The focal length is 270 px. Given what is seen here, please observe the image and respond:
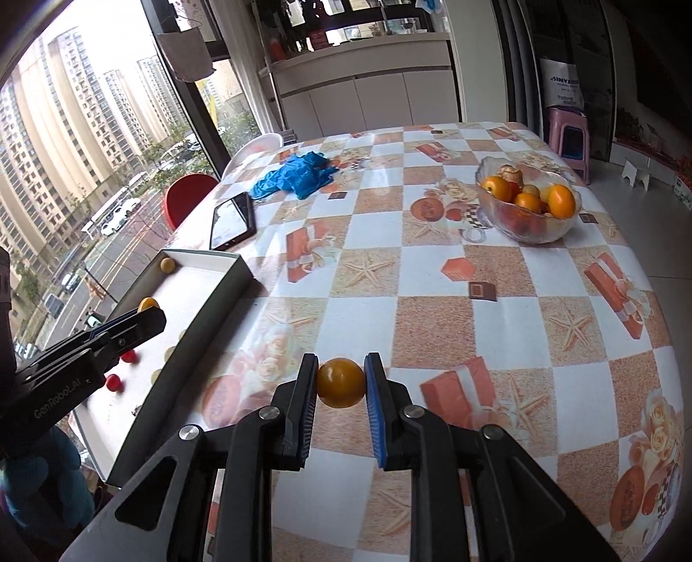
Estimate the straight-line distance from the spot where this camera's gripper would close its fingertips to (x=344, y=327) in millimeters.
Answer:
91

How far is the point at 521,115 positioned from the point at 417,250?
4.894ft

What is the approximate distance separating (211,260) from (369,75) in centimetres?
148.2

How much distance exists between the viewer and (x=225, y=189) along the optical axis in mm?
522

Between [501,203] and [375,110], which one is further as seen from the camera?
[375,110]

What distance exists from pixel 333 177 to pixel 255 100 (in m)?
1.439

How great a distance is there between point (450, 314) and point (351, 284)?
0.311 ft

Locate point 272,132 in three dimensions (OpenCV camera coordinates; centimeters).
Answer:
(-43.8, -106.7, 146.1)

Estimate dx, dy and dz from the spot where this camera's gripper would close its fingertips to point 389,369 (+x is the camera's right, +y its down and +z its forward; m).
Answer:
(0.035, 0.017, 0.056)

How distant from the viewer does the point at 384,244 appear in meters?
0.273

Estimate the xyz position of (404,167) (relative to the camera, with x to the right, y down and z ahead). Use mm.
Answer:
(103, -203, 379)

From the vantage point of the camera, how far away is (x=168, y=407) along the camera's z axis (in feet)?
0.667

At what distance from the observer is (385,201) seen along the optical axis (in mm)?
325

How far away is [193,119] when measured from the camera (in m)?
1.010

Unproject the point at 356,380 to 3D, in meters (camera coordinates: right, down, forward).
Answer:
(0.007, 0.036, 0.108)

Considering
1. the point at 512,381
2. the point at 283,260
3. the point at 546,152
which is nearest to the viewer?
the point at 512,381

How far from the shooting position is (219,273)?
1.037 feet

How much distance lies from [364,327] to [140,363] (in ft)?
0.889

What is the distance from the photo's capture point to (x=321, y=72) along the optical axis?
113.6 centimetres

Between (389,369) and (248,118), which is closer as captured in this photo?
(389,369)

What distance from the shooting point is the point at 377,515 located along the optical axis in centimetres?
12.0

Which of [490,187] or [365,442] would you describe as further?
[490,187]

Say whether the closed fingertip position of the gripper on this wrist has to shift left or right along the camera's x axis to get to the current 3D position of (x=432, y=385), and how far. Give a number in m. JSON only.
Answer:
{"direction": "right", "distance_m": 0.063}

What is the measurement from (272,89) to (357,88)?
52.9 centimetres

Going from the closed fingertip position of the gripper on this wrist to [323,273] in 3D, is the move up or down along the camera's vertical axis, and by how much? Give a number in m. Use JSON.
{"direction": "up", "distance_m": 0.059}

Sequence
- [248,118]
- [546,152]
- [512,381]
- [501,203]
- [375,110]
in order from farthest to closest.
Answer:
[248,118], [375,110], [546,152], [501,203], [512,381]

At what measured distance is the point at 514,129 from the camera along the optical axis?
407 millimetres
